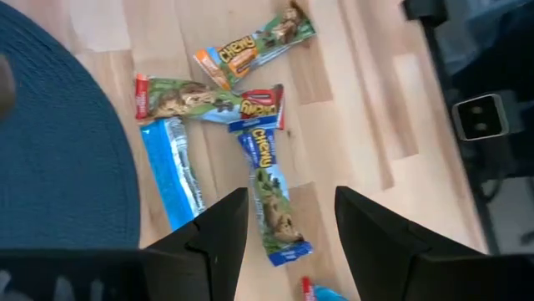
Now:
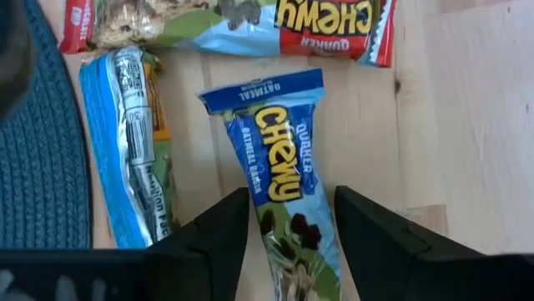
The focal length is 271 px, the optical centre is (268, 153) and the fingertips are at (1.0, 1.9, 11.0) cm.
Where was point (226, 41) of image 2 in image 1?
[216, 117]
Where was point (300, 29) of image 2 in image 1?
[249, 114]
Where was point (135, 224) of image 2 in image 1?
[186, 201]
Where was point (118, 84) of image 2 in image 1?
[172, 133]
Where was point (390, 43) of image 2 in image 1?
[284, 118]
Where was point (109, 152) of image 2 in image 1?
[167, 165]
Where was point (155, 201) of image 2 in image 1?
[195, 188]
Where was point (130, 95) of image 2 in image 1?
[179, 139]
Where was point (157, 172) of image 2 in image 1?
[193, 174]
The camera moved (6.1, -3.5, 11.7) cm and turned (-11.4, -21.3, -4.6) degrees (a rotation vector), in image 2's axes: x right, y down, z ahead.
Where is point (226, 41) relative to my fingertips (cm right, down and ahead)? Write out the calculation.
In image 1: (216, 117)
Lens distortion: small
Without the rotation = (216, 117) rotated by (11.4, 21.3, 4.6) degrees = (324, 59)
Shift in x = 324 - 226 = 98 px
Pixels from centre = 324 - 268 = 56 px
Depth = (focal length * move right - pixels from centre * move ahead) / shift = (271 * 6.1 - 56 * 11.7) / 98 = (1653.1 - 655.2) / 98 = 997.9 / 98 = 10.2 cm
Right of the camera = (x - centre x) * depth / focal length = (226 - 268) * 10.2 / 271 = -1.6 cm
Down from the camera = (y - centre y) * depth / focal length = (41 - 153) * 10.2 / 271 = -4.2 cm
From the fingertips = (right, down, depth) - fingertips = (-1.6, -4.2, 10.2) - (1.0, 1.9, 11.0) = (-2.6, -6.1, -0.8) cm
Between the fingers? no
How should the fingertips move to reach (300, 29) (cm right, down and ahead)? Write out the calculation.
In image 1: (249, 114)
Lens distortion: small
Without the rotation = (249, 114) rotated by (11.4, 21.3, 4.6) degrees = (360, 55)
Shift in x = 360 - 300 = 60 px
Pixels from centre = 360 - 268 = 92 px
Depth = (focal length * move right - pixels from centre * move ahead) / shift = (271 * 6.1 - 92 * 11.7) / 60 = (1653.1 - 1076.4) / 60 = 576.7 / 60 = 9.6 cm
Right of the camera = (x - centre x) * depth / focal length = (300 - 268) * 9.6 / 271 = 1.1 cm
Down from the camera = (y - centre y) * depth / focal length = (29 - 153) * 9.6 / 271 = -4.4 cm
From the fingertips = (right, down, depth) - fingertips = (1.1, -4.4, 9.6) - (1.0, 1.9, 11.0) = (0.1, -6.3, -1.4) cm
Between the fingers? no
